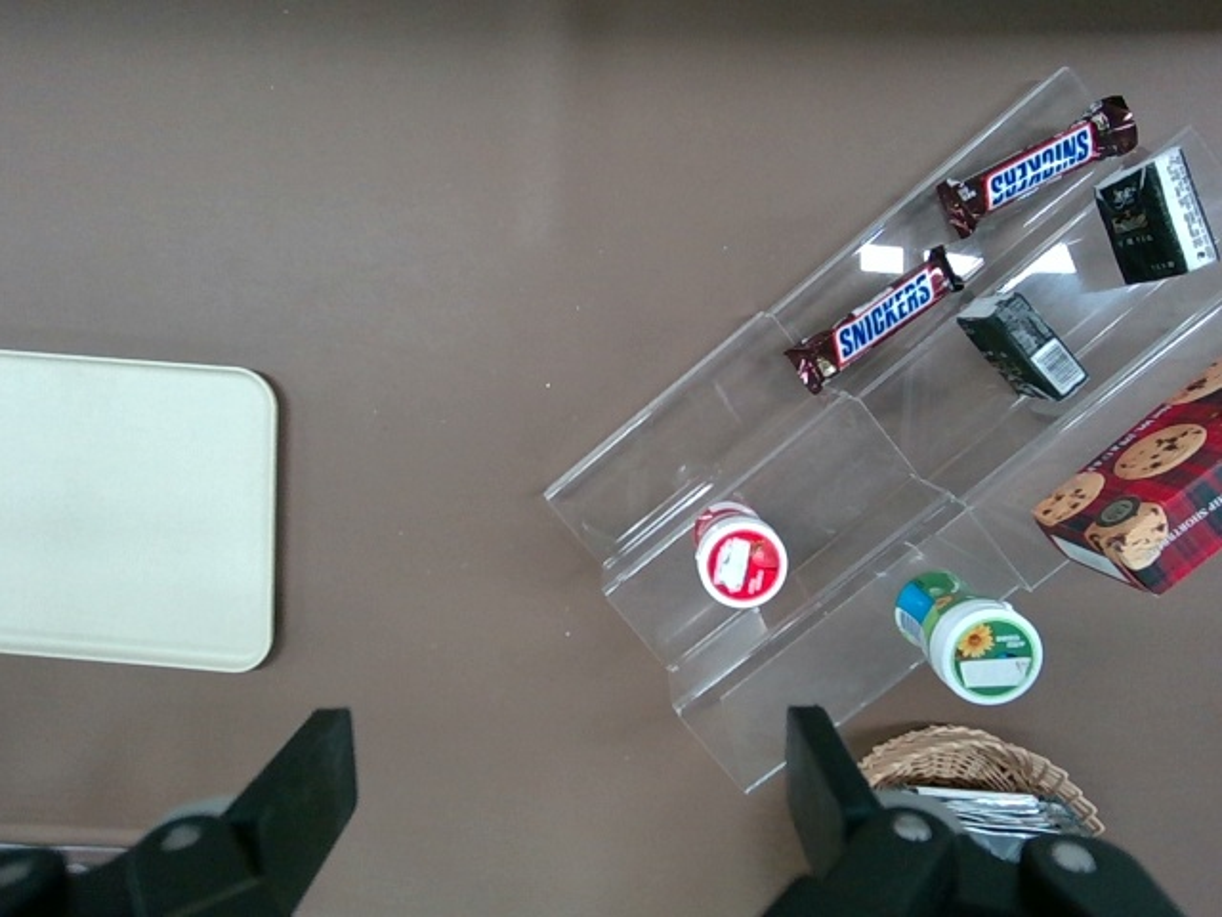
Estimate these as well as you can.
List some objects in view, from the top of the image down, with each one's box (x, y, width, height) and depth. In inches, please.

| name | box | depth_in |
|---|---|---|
| clear plastic organizer | [546, 71, 676, 718] | 23.5 |
| chocolate bar | [785, 246, 177, 148] | 20.6 |
| chocolate bar | [957, 292, 131, 109] | 19.1 |
| white red-labeled container | [693, 501, 96, 108] | 16.0 |
| white green-labeled container | [895, 571, 149, 134] | 14.6 |
| round wicker basket | [859, 726, 245, 109] | 23.3 |

